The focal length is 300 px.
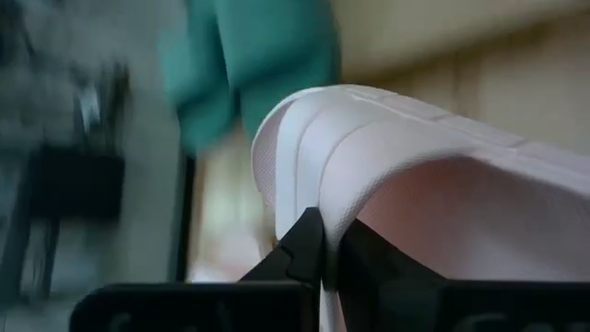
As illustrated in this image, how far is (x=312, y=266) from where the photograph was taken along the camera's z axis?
0.212 ft

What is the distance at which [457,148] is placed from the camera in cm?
8.6

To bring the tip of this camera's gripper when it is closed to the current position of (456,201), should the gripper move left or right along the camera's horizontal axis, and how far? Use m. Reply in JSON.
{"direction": "right", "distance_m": 0.061}

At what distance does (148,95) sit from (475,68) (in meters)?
2.826

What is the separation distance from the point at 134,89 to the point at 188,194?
259.9 cm

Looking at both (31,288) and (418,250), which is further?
(31,288)

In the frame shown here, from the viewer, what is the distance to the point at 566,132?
8.58 inches

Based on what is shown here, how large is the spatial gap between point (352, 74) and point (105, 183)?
2.580m

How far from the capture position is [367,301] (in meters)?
0.064

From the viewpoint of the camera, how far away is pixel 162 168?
8.215 feet

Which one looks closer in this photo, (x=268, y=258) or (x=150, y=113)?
(x=268, y=258)

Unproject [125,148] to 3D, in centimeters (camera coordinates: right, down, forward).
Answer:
(-140.3, -17.7, 242.6)

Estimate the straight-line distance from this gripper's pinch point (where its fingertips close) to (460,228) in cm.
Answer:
7.0

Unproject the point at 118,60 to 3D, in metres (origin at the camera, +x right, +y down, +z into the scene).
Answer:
(-1.649, -1.006, 2.726)

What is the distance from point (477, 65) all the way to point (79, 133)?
2.787 m

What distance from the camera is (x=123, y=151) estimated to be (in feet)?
7.929

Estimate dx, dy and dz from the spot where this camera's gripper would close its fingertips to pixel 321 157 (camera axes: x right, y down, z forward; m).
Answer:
(-0.001, -0.024, 0.002)

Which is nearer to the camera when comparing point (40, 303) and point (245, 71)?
point (245, 71)

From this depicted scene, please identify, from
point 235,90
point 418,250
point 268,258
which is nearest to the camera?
point 268,258

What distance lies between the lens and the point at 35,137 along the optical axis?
2211mm

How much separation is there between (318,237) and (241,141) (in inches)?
13.74

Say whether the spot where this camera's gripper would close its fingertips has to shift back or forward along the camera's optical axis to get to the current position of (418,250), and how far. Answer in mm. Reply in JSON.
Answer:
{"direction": "forward", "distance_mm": 30}

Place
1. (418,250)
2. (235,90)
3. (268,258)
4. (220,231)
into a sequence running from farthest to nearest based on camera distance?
1. (220,231)
2. (235,90)
3. (418,250)
4. (268,258)

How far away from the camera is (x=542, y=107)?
22.8cm

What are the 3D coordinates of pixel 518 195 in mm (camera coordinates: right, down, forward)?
(88, 10, 118)

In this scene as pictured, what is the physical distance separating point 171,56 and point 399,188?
30.6 centimetres

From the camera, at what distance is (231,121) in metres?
0.328
